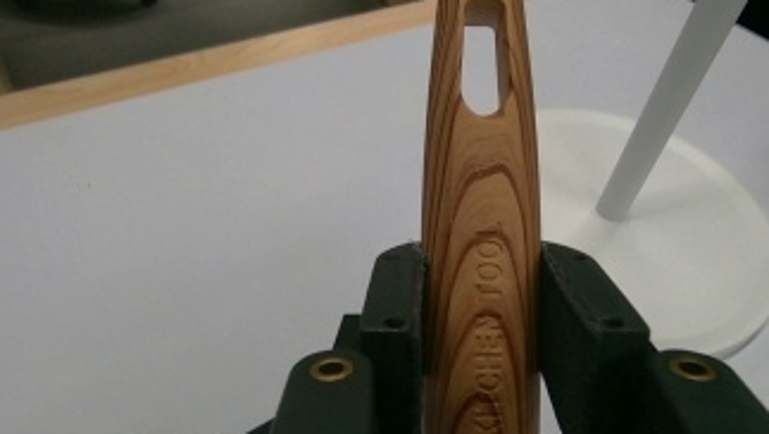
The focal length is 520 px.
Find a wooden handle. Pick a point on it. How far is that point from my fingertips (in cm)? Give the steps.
Where the fingertips would meet: at (470, 292), depth ≈ 11.4 cm
Wooden handle: at (479, 191), depth ≈ 9.7 cm
Ahead = object depth - fingertip depth = 9.7 - 11.4 = -1.7 cm
Right of the fingertips ≈ 0.0 cm
Down from the fingertips ≈ -2.0 cm
Total distance = sqrt(ahead^2 + right^2 + down^2) = sqrt((-1.7)^2 + 0.0^2 + (-2.0)^2) = 2.6 cm
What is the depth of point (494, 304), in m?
0.095
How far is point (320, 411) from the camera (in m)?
0.063
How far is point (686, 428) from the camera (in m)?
0.060
